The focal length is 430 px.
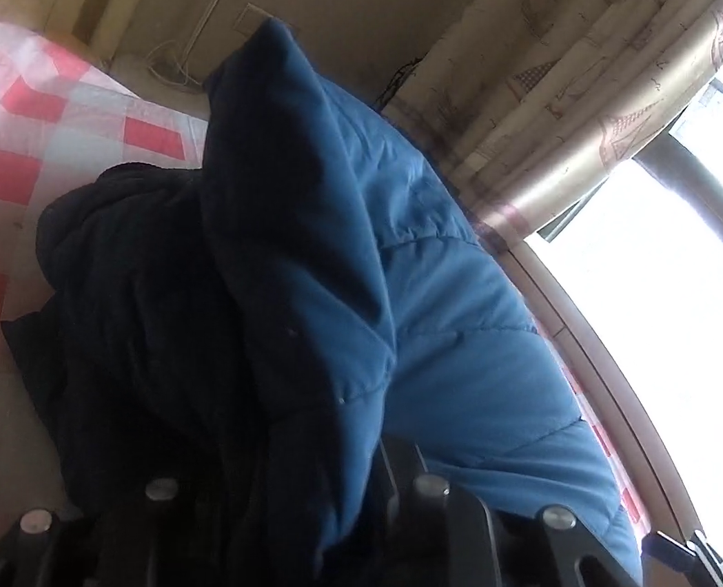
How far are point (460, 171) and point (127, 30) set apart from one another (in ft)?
2.891

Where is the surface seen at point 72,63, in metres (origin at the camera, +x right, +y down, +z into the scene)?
(-0.282, -0.241, 0.312)

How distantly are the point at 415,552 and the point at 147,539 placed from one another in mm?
50

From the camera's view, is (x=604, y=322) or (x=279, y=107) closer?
(x=279, y=107)

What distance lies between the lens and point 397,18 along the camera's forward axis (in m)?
1.067

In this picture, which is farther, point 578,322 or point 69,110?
point 578,322

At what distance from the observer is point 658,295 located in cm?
91.0

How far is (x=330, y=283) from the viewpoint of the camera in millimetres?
96

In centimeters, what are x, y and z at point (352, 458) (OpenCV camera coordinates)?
(-0.1, 3.5, 8.6)

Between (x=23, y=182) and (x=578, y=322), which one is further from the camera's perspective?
(x=578, y=322)

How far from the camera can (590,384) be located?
65.2cm

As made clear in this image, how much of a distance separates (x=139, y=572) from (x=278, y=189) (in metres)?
0.084

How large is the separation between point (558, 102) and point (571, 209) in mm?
502

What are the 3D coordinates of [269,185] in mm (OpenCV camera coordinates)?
(-21, -25, 95)

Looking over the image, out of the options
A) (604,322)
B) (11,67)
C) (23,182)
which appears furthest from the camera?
(604,322)

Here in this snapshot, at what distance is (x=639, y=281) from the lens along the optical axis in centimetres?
96.5

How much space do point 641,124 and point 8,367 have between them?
0.921m

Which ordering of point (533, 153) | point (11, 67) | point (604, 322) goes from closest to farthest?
point (11, 67), point (533, 153), point (604, 322)

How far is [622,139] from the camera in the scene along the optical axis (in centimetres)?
65.9

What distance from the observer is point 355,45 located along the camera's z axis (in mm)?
1095

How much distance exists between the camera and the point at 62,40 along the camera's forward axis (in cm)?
64.3

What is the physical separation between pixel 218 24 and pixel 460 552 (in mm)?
1174

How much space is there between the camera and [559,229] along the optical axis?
117.7cm
